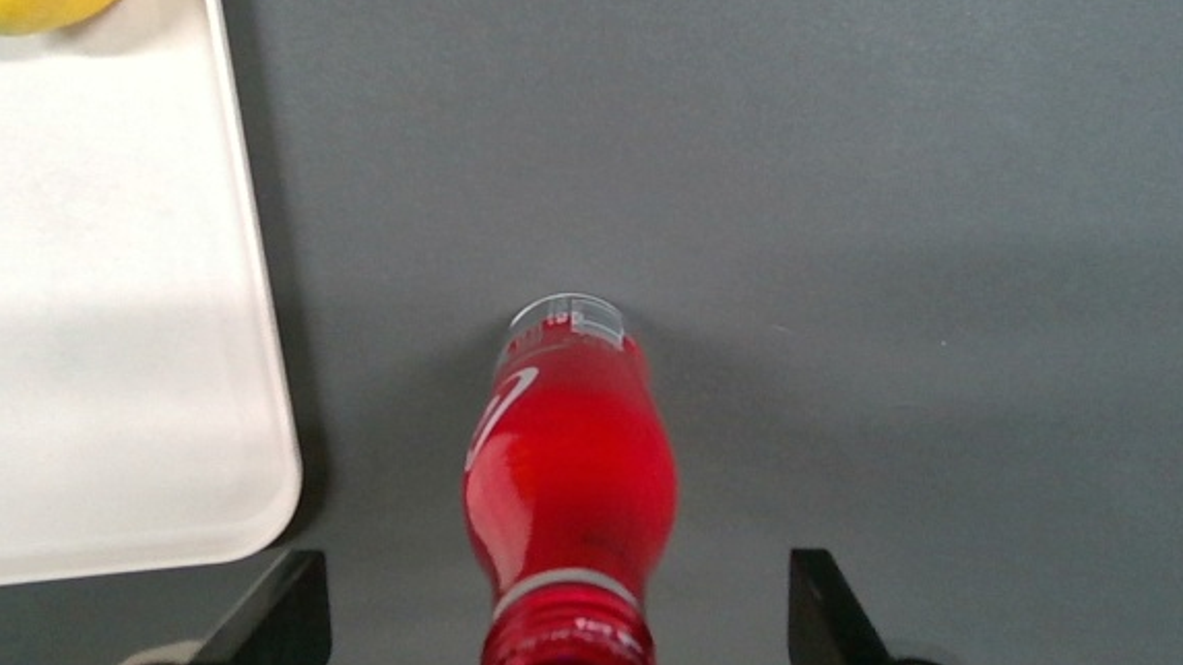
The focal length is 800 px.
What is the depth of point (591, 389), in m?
0.189
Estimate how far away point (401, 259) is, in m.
0.280
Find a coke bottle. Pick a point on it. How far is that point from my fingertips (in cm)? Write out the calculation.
Where the fingertips would meet: pixel (549, 566), depth ≈ 15.5 cm
Coke bottle: pixel (568, 540), depth ≈ 14.4 cm
Ahead = object depth − fingertip depth = 14.4 − 15.5 = -1.1 cm
Right of the fingertips ≈ 0.4 cm
Down from the fingertips ≈ -0.8 cm
Straight-line distance = √(ahead² + right² + down²) = √((-1.1)² + 0.4² + (-0.8)²) = 1.4 cm
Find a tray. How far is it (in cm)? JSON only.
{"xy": [77, 310], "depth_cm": 27.5}
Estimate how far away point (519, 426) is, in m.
0.179
